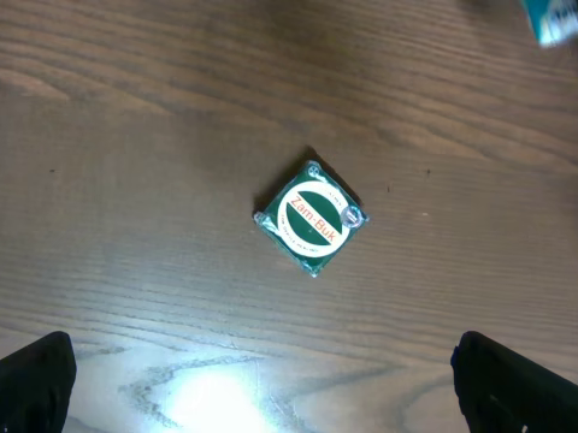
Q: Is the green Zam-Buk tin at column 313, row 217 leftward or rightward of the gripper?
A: right
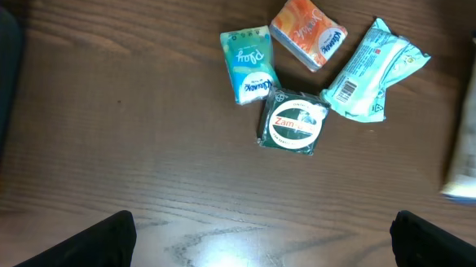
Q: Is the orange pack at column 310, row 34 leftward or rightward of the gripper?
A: right
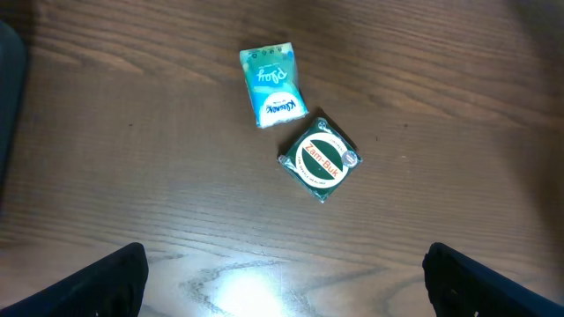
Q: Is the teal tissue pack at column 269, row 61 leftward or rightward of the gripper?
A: left
